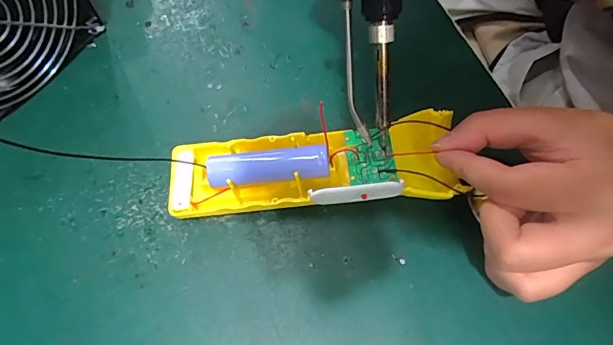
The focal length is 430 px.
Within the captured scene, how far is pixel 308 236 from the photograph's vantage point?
0.245 metres

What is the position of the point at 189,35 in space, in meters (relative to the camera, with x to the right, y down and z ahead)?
(-0.083, -0.098, 0.305)

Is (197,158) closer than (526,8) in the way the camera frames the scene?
Yes

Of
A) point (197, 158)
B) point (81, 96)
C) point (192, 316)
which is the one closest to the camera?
point (192, 316)

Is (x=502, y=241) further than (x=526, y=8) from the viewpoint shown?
No

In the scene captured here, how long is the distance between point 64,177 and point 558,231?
0.884ft

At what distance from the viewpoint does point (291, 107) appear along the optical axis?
0.280 meters

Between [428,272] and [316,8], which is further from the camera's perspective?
[316,8]

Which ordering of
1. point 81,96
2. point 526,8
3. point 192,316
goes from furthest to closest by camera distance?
point 526,8
point 81,96
point 192,316

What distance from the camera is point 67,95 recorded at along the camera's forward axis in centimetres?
28.6

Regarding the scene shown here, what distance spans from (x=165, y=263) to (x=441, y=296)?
153 millimetres

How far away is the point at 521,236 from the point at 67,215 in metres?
0.243

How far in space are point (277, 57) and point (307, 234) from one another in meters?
0.128

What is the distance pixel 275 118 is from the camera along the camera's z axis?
277 mm

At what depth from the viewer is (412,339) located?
22.1 centimetres

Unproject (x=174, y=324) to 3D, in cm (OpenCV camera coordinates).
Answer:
(-6.9, 8.0, 22.8)

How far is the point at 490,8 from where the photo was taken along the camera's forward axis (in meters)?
0.386

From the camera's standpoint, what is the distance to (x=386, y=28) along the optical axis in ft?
0.672

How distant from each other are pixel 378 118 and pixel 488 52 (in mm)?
212

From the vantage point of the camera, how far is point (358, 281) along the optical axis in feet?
0.768

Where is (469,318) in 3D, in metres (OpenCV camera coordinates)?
(0.087, 0.078, 0.225)

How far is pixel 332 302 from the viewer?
0.231m

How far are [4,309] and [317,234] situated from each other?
0.562 feet
